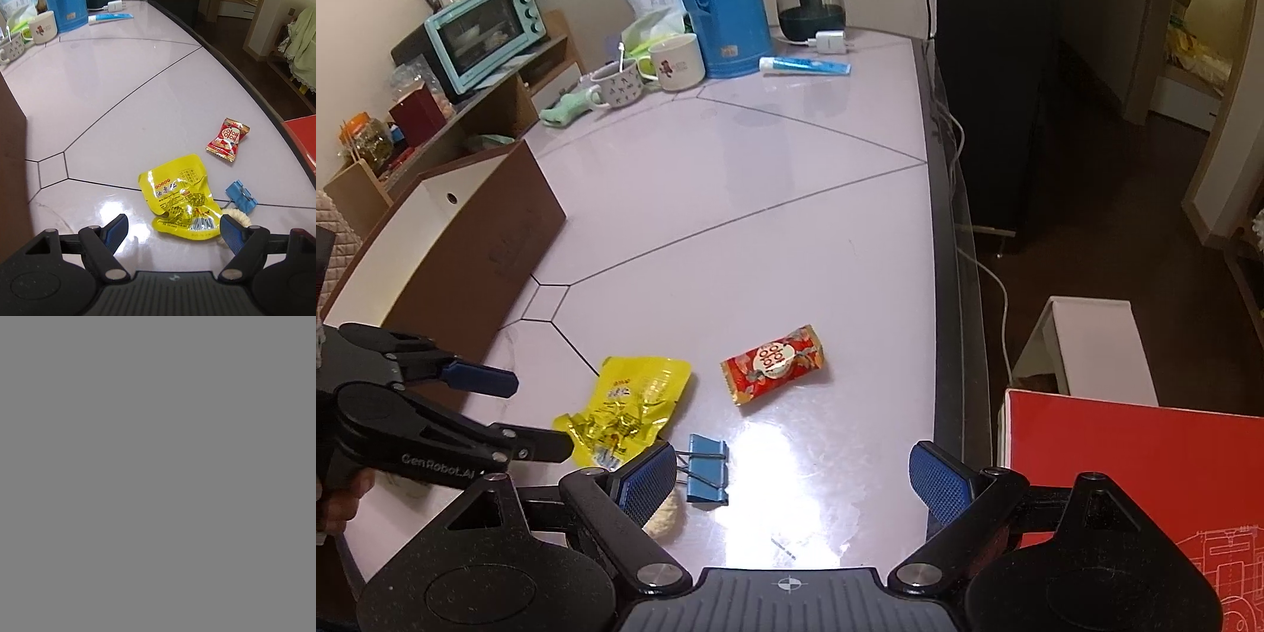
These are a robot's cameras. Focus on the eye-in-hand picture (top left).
Edge to edge, the yellow packet at x=179, y=196 spans 2.9 inches.
For the table at x=124, y=106 versus the yellow packet at x=179, y=196, the deeper object is the table.
distance from the table at x=124, y=106 to the yellow packet at x=179, y=196 is roughly 6.8 inches
